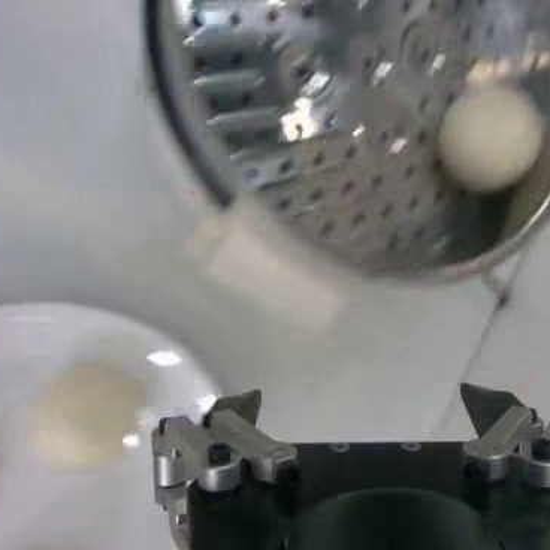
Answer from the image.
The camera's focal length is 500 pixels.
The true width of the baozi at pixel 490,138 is 8.1 centimeters.
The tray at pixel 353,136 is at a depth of 33.8 centimeters.
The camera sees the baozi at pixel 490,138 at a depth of 35.6 centimeters.
